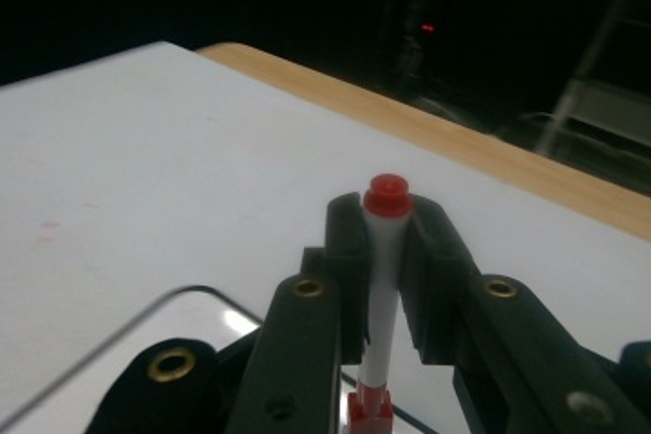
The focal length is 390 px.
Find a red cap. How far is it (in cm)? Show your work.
Pixel: (387, 196)
Endpoints: (387, 174), (387, 216)
Span in pixels = 216 − 174 = 42 px
True span ≈ 1.0 cm
Distance = focal length × true span ÷ span in pixels = 390 × 1.0 ÷ 42 = 9.3 cm
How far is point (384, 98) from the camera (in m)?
0.436
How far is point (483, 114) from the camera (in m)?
1.692
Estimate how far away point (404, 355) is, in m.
0.189
